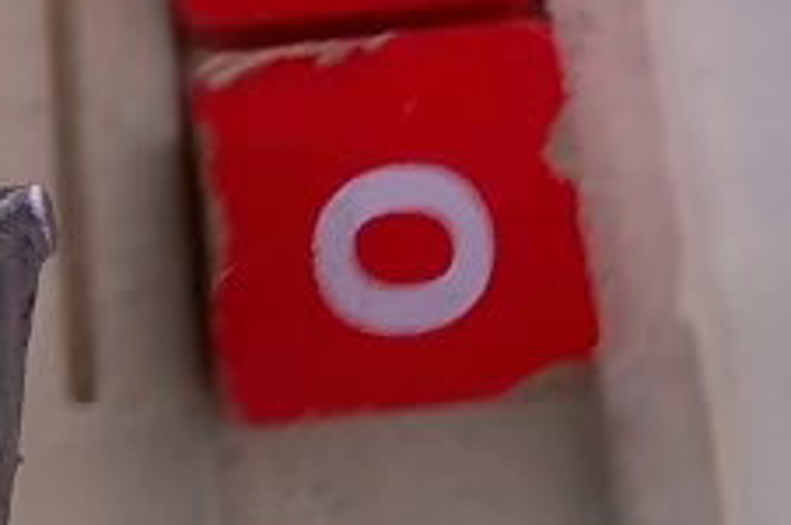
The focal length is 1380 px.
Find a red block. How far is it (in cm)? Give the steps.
Location: (390, 201)
Edges: (372, 39), (414, 405)
Apparent size = sqrt((414 - 372)^2 + (405 - 39)^2) = 368 px
True size ≈ 2.9 cm
Depth = focal length * true size / apparent size = 1380 * 2.9 / 368 = 10.9 cm
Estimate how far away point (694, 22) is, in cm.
12.4
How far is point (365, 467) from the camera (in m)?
0.113
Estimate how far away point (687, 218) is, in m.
0.118
